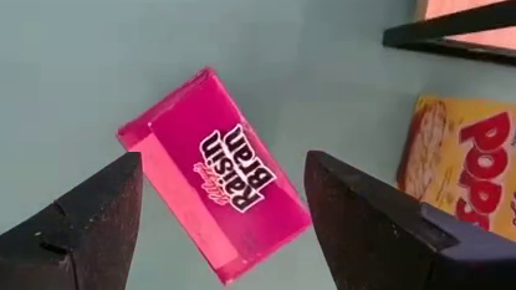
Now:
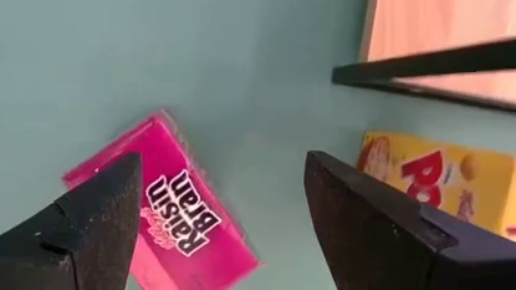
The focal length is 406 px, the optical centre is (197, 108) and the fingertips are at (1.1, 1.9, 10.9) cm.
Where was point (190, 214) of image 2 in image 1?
[244, 169]
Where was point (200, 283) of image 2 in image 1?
[254, 240]
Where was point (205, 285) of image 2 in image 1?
[259, 242]
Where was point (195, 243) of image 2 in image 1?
[250, 199]
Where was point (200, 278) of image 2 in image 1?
[254, 235]
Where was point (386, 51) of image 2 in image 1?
[445, 6]
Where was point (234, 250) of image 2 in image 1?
[288, 208]
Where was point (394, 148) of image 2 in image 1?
[452, 113]
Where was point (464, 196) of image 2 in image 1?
out of view
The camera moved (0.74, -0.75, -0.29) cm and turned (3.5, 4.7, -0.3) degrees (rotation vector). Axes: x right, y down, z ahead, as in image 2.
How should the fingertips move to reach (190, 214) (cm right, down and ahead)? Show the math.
Same point in image 1: (244, 169)
Lens distortion: small
Without the rotation = (244, 169) rotated by (-3.5, -4.7, 0.3) degrees = (210, 194)
Parallax in x = 210 - 190 = 20 px
Pixels from centre = 210 - 197 = 13 px
Depth = (focal length * move right - pixels from centre * move ahead) / parallax = (406 * 0.74 - 13 * (-0.29)) / 20 = (300.44 - (-3.77)) / 20 = 304.21 / 20 = 15.2 cm
Right of the camera = (x - centre x) * depth / focal length = (190 - 197) * 15.2 / 406 = -0.3 cm
Down from the camera = (y - centre y) * depth / focal length = (214 - 108) * 15.2 / 406 = 4.0 cm
Offset = (right, down, depth) - fingertips = (-0.3, 4.0, 15.2) - (1.1, 1.9, 10.9) = (-1.4, 2.1, 4.3) cm
Between the fingers? no
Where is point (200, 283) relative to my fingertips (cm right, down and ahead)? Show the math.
Same point in image 1: (254, 240)
Lens distortion: small
Without the rotation = (254, 240) rotated by (-3.5, -4.7, 0.3) degrees = (220, 267)
Parallax in x = 220 - 200 = 20 px
Pixels from centre = 220 - 197 = 23 px
Depth = (focal length * move right - pixels from centre * move ahead) / parallax = (406 * 0.74 - 23 * (-0.29)) / 20 = (300.44 - (-6.67)) / 20 = 307.11 / 20 = 15.4 cm
Right of the camera = (x - centre x) * depth / focal length = (200 - 197) * 15.4 / 406 = 0.1 cm
Down from the camera = (y - centre y) * depth / focal length = (283 - 108) * 15.4 / 406 = 6.6 cm
Offset = (right, down, depth) - fingertips = (0.1, 6.6, 15.4) - (1.1, 1.9, 10.9) = (-1.0, 4.7, 4.5) cm
Between the fingers? no
